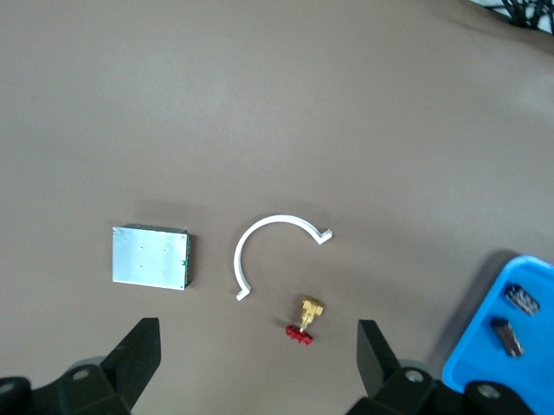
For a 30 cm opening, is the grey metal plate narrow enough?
yes
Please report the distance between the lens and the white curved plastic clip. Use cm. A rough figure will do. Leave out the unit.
56
